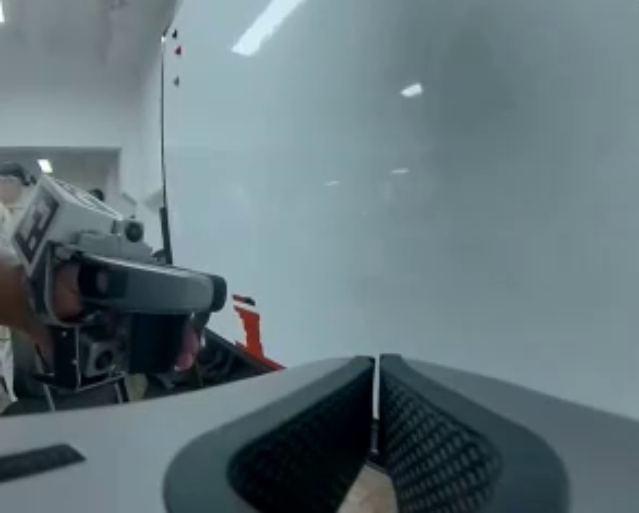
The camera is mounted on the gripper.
Input: How distant is the surface at [184, 348] from the surface at [483, 271]?
Output: 246 mm
Input: How far away does the surface at [504, 352] sit from the point where this was shot?
Output: 228 mm
Input: quick q: the surface at [483, 271] farther from cam than the surface at [620, 70]? Write 1 for yes and 0 for no.
Output: 1
Input: Need depth of the surface at [184, 348] from the camera.
Output: 274 mm
Input: How far is the surface at [258, 114] from the surface at [620, 70]?
Output: 450 mm
Input: what is distance of the surface at [258, 114] to the camera
Output: 468 mm
Input: What's the distance to the surface at [107, 42] from the camera position?
Output: 2473 mm
Input: Distance of the surface at [107, 42] relative to the surface at [539, 293]?
Output: 3661 mm
